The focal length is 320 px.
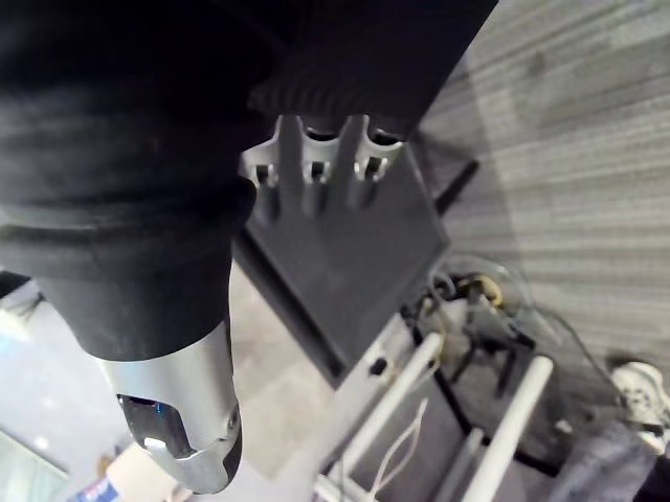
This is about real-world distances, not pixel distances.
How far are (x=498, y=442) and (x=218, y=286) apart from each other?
105.5cm

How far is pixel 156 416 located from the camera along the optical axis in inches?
3.25

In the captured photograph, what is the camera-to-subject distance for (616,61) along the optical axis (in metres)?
0.47

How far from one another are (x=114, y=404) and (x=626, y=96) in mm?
1140

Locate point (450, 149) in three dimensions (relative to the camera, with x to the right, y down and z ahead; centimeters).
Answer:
(29.2, -26.3, 73.3)

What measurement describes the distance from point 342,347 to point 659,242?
0.65m

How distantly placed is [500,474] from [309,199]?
3.290ft

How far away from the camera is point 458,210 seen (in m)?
0.83

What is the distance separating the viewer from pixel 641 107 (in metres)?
0.48

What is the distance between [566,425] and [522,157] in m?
0.98

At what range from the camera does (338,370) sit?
479 millimetres

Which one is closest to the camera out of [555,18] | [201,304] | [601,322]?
[201,304]

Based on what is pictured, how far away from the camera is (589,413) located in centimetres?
96.7

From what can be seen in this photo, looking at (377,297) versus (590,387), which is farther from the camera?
(590,387)

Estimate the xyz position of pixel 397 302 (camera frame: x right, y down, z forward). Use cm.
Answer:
(12.6, 7.2, 55.0)

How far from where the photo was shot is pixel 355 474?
1.05 metres

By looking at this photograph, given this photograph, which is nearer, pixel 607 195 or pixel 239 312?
pixel 239 312

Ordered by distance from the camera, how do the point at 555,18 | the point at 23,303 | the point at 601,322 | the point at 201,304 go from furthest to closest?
the point at 601,322 → the point at 23,303 → the point at 555,18 → the point at 201,304

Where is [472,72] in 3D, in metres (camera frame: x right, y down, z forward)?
(0.284, -0.364, 0.604)

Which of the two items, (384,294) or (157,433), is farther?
(384,294)

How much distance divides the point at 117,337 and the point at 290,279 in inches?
13.91

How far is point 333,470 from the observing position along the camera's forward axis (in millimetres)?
1019

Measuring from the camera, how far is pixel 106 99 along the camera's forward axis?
0.133 feet
